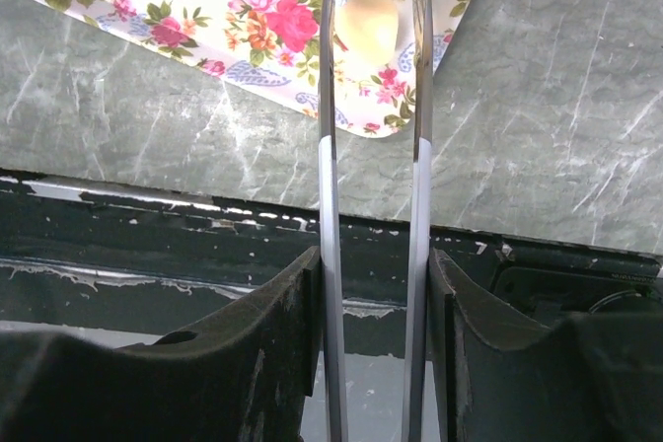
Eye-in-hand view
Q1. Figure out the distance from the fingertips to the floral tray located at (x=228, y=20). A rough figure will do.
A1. 0.16 m

